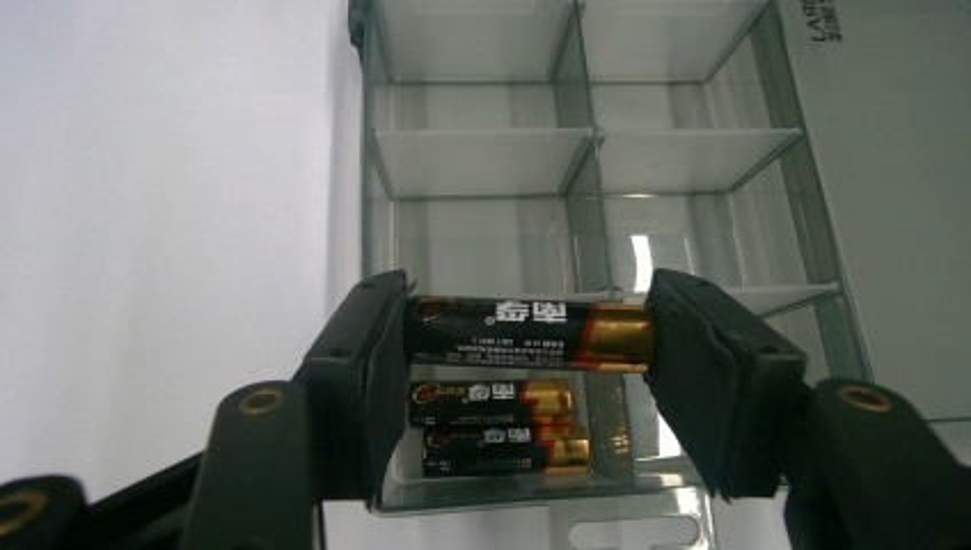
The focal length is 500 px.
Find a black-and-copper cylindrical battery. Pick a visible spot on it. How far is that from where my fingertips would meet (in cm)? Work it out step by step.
Where the fingertips would meet: pixel (523, 313), depth ≈ 11.2 cm
Black-and-copper cylindrical battery: pixel (463, 331), depth ≈ 9.0 cm
Forward = object depth - fingertip depth = 9.0 - 11.2 = -2.2 cm
Right of the fingertips ≈ -1.3 cm
Down from the fingertips ≈ 0.2 cm
Total distance = √(forward² + right² + down²) = √((-2.2)² + (-1.3)² + 0.2²) = 2.6 cm
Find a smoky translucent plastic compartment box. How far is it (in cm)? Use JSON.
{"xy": [587, 154], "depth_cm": 14.7}
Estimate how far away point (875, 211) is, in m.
0.186
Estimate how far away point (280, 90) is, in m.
0.187
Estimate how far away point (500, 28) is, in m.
0.165
